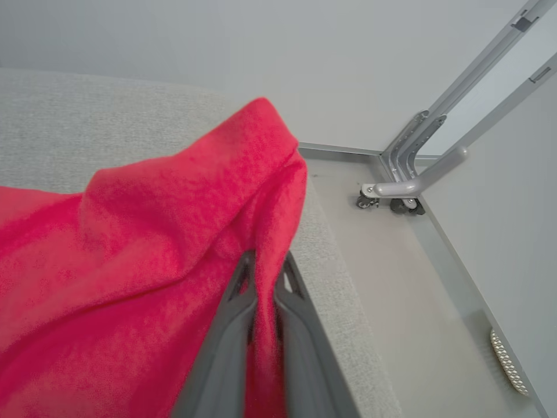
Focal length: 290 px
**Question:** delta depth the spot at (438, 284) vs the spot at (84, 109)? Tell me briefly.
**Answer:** by 51 centimetres

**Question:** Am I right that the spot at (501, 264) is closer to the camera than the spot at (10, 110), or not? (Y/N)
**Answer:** N

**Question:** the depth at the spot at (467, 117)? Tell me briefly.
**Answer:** It's roughly 81 centimetres from the lens.

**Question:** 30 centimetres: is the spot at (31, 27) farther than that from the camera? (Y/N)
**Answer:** Y

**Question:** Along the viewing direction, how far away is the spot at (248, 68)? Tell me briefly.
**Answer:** Close to 59 centimetres.

